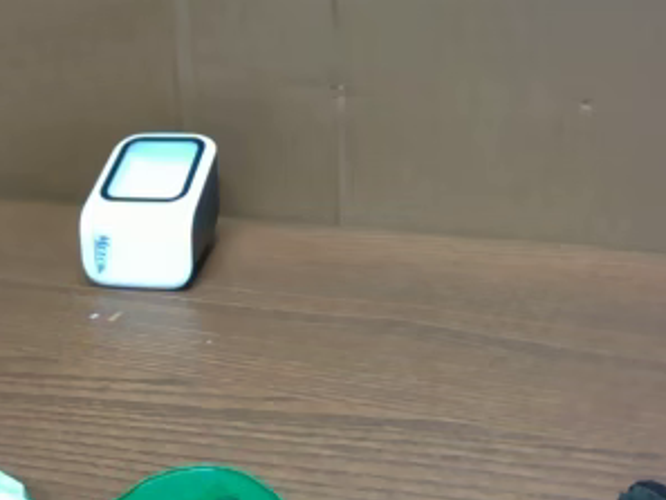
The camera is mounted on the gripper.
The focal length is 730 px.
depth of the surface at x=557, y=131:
58 cm
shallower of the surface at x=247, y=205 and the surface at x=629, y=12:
the surface at x=629, y=12
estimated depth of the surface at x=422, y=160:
62 cm
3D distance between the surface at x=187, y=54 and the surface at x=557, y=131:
32 cm
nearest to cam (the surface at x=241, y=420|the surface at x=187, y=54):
the surface at x=241, y=420
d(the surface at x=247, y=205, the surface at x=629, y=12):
35 cm
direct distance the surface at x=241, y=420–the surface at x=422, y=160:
30 cm
